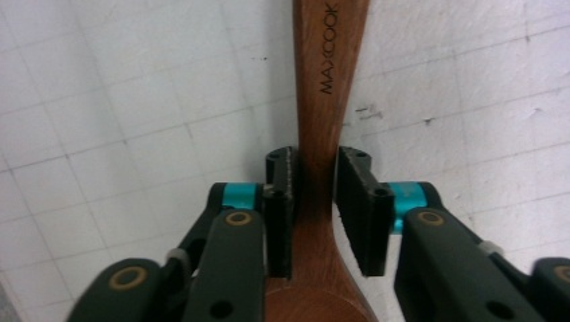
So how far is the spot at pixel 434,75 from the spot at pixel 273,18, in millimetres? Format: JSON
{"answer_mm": 55}
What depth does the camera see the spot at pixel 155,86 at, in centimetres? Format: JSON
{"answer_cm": 9.8}
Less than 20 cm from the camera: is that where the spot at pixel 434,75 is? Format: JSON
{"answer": true}
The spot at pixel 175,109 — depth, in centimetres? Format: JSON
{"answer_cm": 9.9}
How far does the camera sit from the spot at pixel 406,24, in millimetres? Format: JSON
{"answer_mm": 90}
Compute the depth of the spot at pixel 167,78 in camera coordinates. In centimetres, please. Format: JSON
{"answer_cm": 9.7}
